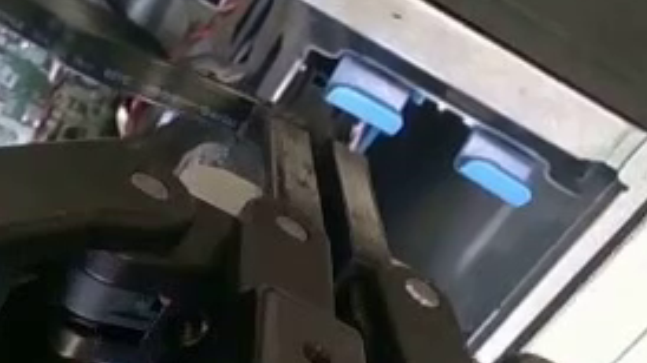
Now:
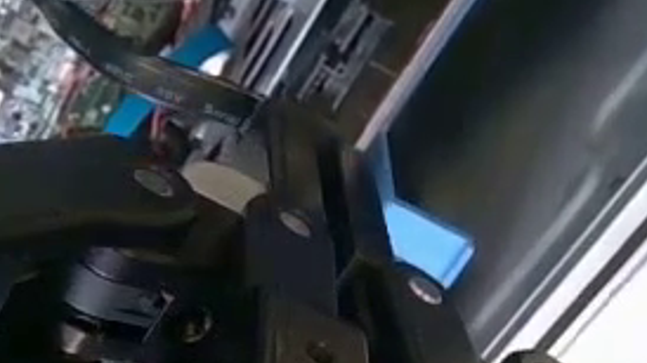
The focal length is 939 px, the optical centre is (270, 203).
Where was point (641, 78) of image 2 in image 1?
[491, 241]
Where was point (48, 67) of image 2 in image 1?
hidden
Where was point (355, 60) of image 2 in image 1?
hidden
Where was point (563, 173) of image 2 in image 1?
hidden
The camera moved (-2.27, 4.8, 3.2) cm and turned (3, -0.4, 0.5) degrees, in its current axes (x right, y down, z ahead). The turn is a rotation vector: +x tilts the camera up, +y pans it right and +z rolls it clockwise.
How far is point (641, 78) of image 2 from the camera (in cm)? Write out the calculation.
In image 1: (491, 241)
Lens distortion: small
Without the rotation = (491, 241) rotated by (-3, 0.4, -0.5) degrees = (499, 289)
Shift in y = 289 − 78 = 211 px
Pixels from centre = 289 − 203 = 86 px
Depth = (focal length × move down − pixels from centre × move ahead) / shift = (939 × 4.8 − 86 × 3.2) / 211 = (4507.2 − 275.2) / 211 = 4232 / 211 = 20.1 cm
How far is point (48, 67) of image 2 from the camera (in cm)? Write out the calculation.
In image 1: hidden, so can't triangulate
Depth by eye ≈ 32.4 cm
